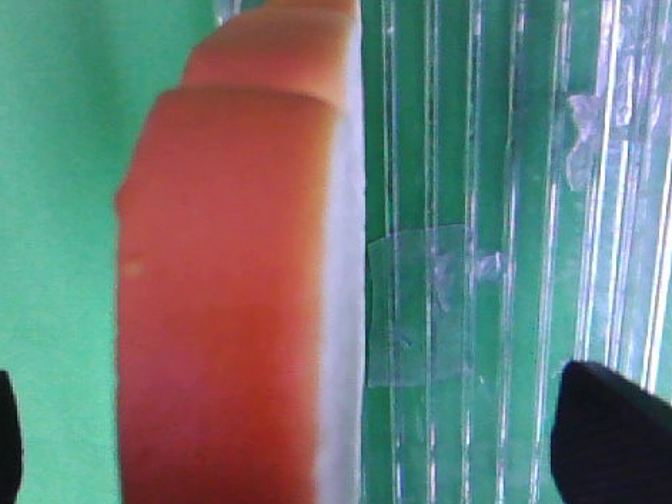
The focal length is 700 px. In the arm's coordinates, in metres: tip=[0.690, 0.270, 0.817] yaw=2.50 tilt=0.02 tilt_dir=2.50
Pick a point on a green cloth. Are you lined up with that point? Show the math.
Green cloth: at (4, 50)
Going straight down, the gripper lands at: (275, 235)
Error right in the image ≈ -0.072 m
Error up in the image ≈ 0.049 m
Image right, in the arm's axes = (cos(yaw), sin(yaw)) = (cos(2.50), sin(2.50)) = (-0.801, 0.598)
Image up, in the arm's axes = (-sin(yaw), cos(yaw)) = (-0.598, -0.801)
Move = error right × image right + error up × image up = -0.072 × (-0.801, 0.598) + 0.049 × (-0.598, -0.801) = (0.028, -0.082) m
Target = tip + move = (0.690, 0.270) + (0.028, -0.082) = (0.718, 0.188) m
Distance to move = √(0.028² + (-0.082)²) = 0.087 m
Lined up (within 0.02 m)? 0.087 ≥ 0.02, so no
